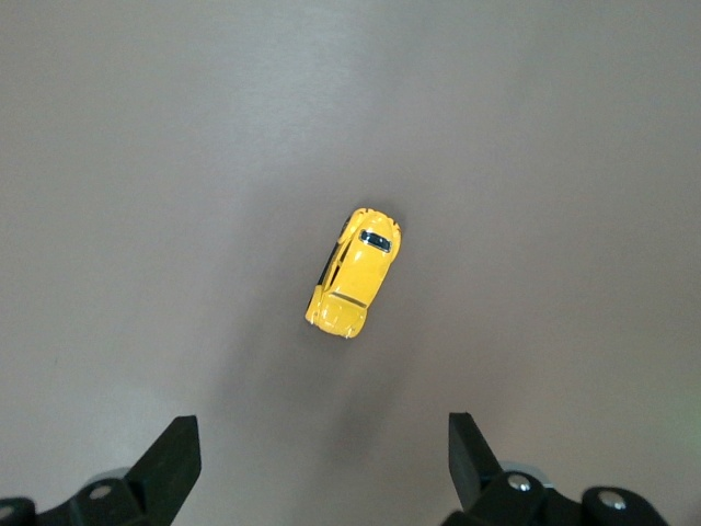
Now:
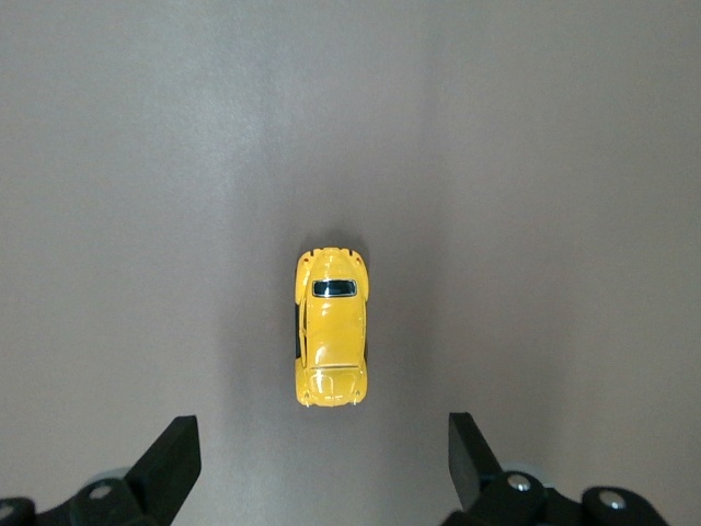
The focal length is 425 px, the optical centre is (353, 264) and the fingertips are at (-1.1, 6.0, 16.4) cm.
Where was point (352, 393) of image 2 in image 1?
[348, 328]
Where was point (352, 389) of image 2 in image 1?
[349, 325]
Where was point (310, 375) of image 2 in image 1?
[326, 298]
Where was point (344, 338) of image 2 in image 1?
[366, 279]
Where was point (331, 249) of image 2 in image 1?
[381, 214]
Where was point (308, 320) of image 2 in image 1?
[347, 255]
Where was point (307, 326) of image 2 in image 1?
[344, 259]
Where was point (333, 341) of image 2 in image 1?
[357, 277]
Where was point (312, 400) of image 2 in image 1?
[317, 320]
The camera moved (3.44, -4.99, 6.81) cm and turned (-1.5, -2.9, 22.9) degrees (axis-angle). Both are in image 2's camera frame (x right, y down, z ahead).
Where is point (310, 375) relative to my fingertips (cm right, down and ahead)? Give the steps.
Same point in image 1: (326, 298)
Lens distortion: small
Corrected for the turn = (326, 298) rotated by (1.5, 2.9, -22.9) degrees = (360, 291)
Disparity in y = 291 - 375 = -84 px
Pixels from centre = 291 - 264 = 27 px
Depth = (focal length * move down - pixels from centre * move ahead) / disparity = (425 * (-4.99) - 27 * 6.81) / (-84) = (-2120.75 - 183.87) / (-84) = -2304.62 / (-84) = 27.4 cm
Right of the camera = (x - centre x) * depth / focal length = (310 - 353) * 27.4 / 425 = -2.8 cm
Down from the camera = (y - centre y) * depth / focal length = (375 - 264) * 27.4 / 425 = 7.2 cm
Offset = (right, down, depth) - fingertips = (-2.8, 7.2, 27.4) - (-1.1, 6.0, 16.4) = (-1.7, 1.2, 11.0) cm
Between the fingers? no
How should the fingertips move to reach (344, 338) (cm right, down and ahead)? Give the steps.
Same point in image 1: (366, 279)
Lens distortion: small
Corrected for the turn = (366, 279) rotated by (1.5, 2.9, -22.9) degrees = (390, 258)
Disparity in y = 258 - 338 = -80 px
Pixels from centre = 258 - 264 = -6 px
Depth = (focal length * move down - pixels from centre * move ahead) / disparity = (425 * (-4.99) - (-6) * 6.81) / (-80) = (-2120.75 - (-40.86)) / (-80) = -2079.89 / (-80) = 26.0 cm
Right of the camera = (x - centre x) * depth / focal length = (344 - 353) * 26.0 / 425 = -0.6 cm
Down from the camera = (y - centre y) * depth / focal length = (338 - 264) * 26.0 / 425 = 4.5 cm
Offset = (right, down, depth) - fingertips = (-0.6, 4.5, 26.0) - (-1.1, 6.0, 16.4) = (0.5, -1.5, 9.6) cm
Between the fingers? no
